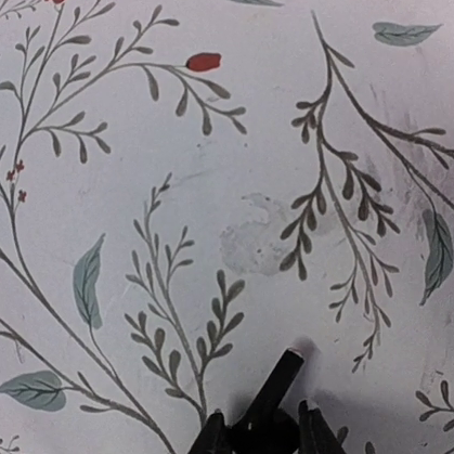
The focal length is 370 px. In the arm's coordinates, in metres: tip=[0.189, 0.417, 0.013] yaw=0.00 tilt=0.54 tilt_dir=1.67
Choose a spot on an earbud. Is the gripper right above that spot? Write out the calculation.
Earbud: at (281, 380)
Spot straight below the gripper: (264, 424)
Offset right in the image ≈ 0.005 m
Offset up in the image ≈ 0.013 m
Image right, in the arm's axes = (cos(yaw), sin(yaw)) = (cos(0.00), sin(0.00)) = (1.000, 0.000)
Image up, in the arm's axes = (-sin(yaw), cos(yaw)) = (0.000, 1.000)
Move = offset right · image right + offset up · image up = 0.005 · (1.000, 0.000) + 0.013 · (0.000, 1.000) = (0.005, 0.013) m
Goal = tip + move = (0.189, 0.417) + (0.005, 0.013) = (0.194, 0.430) m
Distance to move = √(0.005² + 0.013²) = 0.014 m
Lined up (within 0.02 m)? 0.014 < 0.02, so yes
